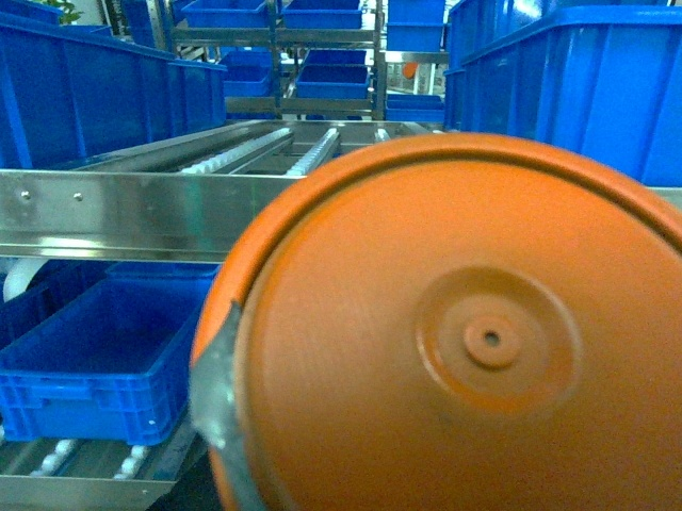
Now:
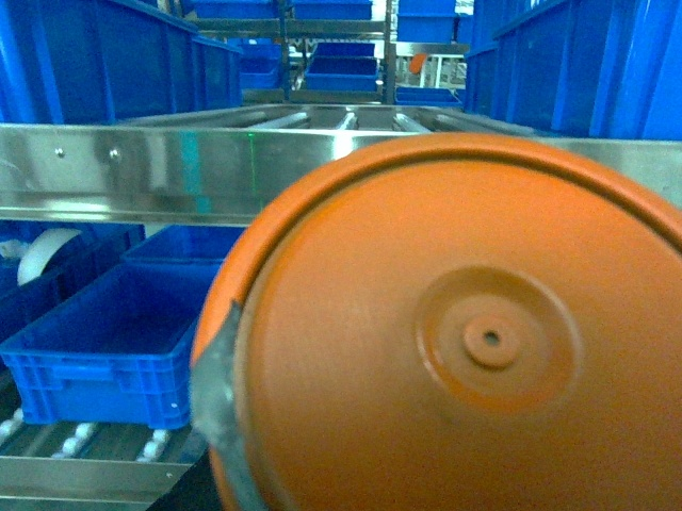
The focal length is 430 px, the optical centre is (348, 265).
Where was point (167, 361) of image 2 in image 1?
[144, 380]
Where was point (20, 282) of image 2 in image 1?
[6, 299]
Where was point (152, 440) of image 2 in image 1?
[131, 456]
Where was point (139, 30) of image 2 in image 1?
[111, 62]
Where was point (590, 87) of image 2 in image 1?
[534, 127]
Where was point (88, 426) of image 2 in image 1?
[69, 442]
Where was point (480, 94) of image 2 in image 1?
[456, 112]
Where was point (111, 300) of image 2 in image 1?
[95, 315]
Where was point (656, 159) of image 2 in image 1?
hidden
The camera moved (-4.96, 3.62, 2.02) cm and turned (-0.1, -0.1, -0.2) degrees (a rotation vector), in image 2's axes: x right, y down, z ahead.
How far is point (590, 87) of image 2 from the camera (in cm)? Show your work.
In image 1: (534, 127)
Lens distortion: small
Corrected for the turn = (534, 127) rotated by (0.1, 0.1, 0.2) degrees = (535, 127)
Disparity in x = 535 - 590 = -55 px
Pixels from centre = 535 - 348 = 187 px
Depth = (focal length × move right - pixels from centre × move ahead) / disparity = (430 × (-4.96) - 187 × 2.02) / (-55) = (-2132.8 - 377.74) / (-55) = -2510.54 / (-55) = 45.6 cm
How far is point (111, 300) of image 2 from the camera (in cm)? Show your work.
In image 1: (95, 315)
Lens distortion: small
Corrected for the turn = (95, 315) rotated by (0.1, 0.1, 0.2) degrees = (96, 313)
Disparity in x = 96 - 111 = -15 px
Pixels from centre = 96 - 348 = -252 px
Depth = (focal length × move right - pixels from centre × move ahead) / disparity = (430 × (-4.96) - (-252) × 2.02) / (-15) = (-2132.8 - (-509.04)) / (-15) = -1623.76 / (-15) = 108.3 cm
